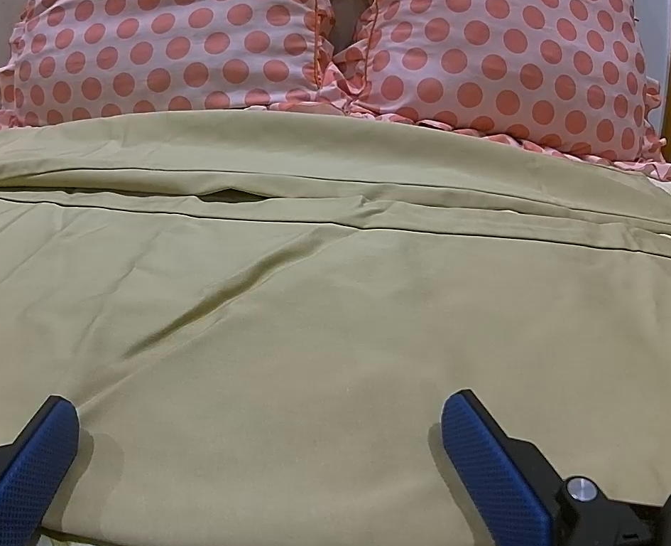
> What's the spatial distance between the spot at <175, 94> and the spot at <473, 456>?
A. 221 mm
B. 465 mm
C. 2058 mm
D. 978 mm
B
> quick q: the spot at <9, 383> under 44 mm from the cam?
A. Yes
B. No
B
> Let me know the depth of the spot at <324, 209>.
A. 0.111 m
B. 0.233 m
B
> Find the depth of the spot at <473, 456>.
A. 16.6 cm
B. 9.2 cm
B
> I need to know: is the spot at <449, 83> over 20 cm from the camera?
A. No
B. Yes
B
